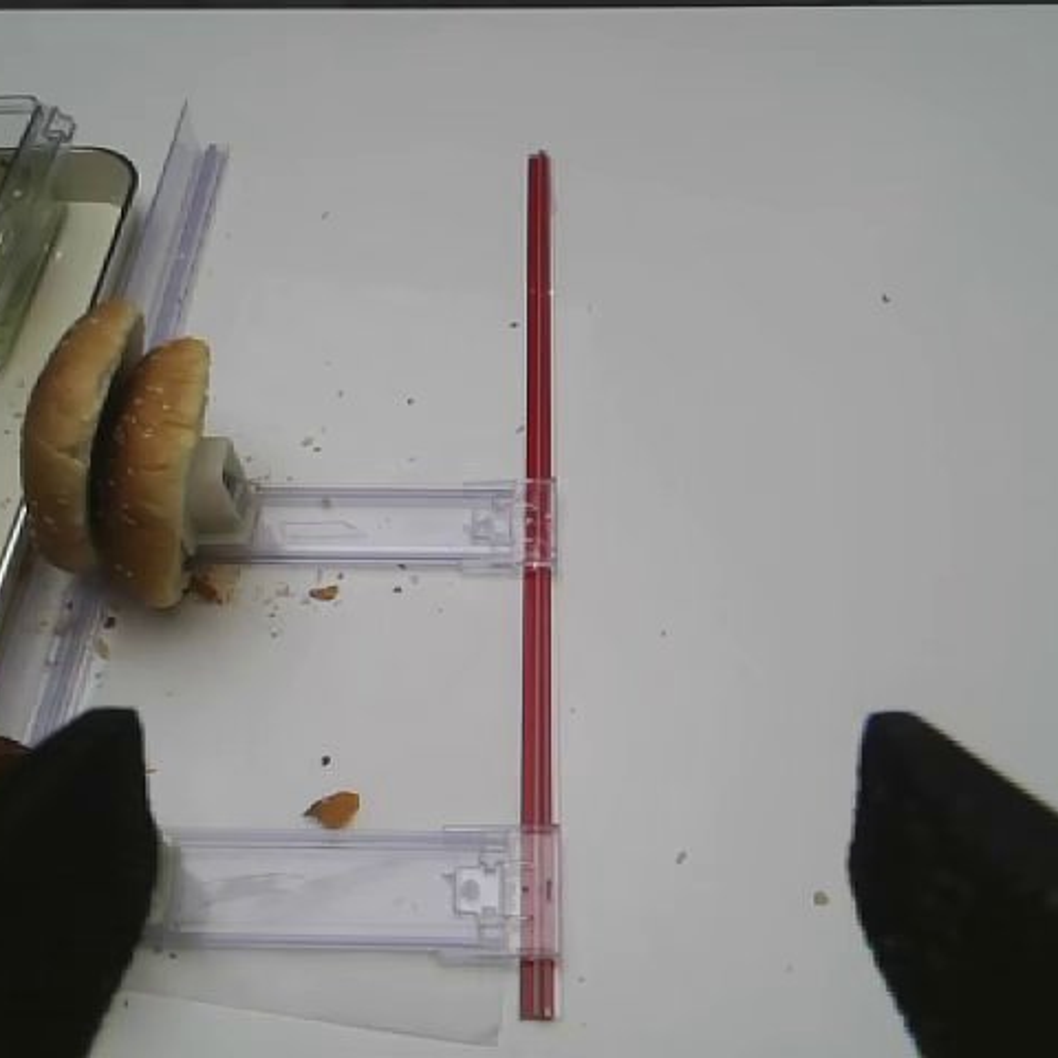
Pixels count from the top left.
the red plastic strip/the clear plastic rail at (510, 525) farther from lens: clear plastic rail
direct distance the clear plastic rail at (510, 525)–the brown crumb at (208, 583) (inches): 4.5
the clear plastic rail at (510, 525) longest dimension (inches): 4.6
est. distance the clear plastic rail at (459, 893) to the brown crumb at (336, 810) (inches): 1.9
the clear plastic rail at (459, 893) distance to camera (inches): 12.9
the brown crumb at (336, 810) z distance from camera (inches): 13.6
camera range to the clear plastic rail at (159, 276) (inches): 19.4
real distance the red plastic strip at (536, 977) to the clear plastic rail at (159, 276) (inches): 13.5
